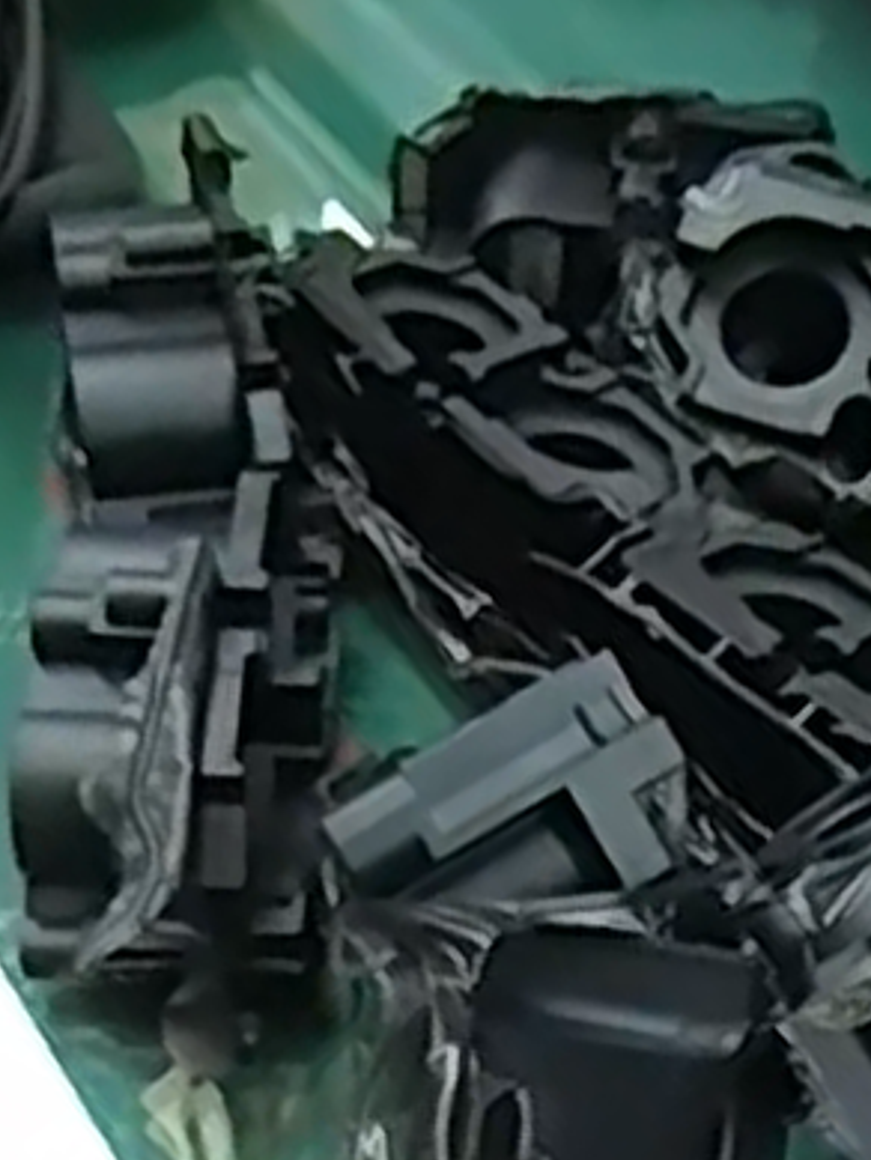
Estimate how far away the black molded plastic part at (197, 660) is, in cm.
38.3
